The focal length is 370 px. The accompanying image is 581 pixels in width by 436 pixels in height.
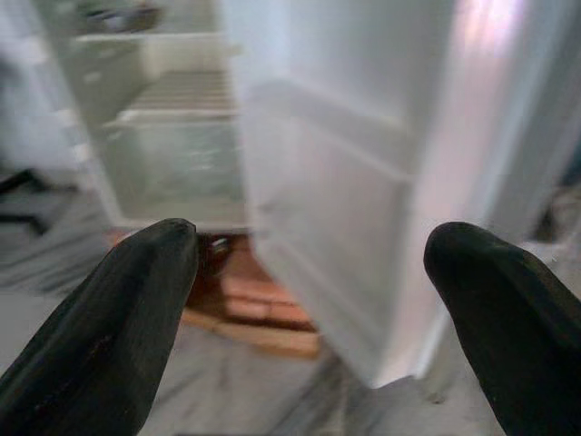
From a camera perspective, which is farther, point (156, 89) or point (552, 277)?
point (156, 89)

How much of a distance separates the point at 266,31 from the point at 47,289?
972mm

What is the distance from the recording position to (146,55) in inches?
36.78

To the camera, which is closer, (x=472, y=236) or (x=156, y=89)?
(x=472, y=236)

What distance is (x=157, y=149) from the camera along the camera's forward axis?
86.2 centimetres

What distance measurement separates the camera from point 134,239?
0.079 metres

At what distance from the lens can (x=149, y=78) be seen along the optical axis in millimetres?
938

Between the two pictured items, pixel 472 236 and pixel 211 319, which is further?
pixel 211 319

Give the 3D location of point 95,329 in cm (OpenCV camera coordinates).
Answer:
(-3.1, 1.8, 5.8)

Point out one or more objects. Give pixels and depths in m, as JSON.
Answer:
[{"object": "shelves", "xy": [172, 99], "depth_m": 0.829}]

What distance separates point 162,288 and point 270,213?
1.888ft

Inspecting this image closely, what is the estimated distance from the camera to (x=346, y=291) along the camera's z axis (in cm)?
51.9

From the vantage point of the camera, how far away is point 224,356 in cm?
87.1

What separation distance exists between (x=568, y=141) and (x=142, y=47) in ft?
3.067

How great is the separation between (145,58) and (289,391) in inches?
34.30

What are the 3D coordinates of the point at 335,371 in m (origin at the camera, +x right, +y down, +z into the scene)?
(0.096, 0.350, 0.836)

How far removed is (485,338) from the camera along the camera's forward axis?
3.08 inches

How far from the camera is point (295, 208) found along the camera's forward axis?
1.978 feet
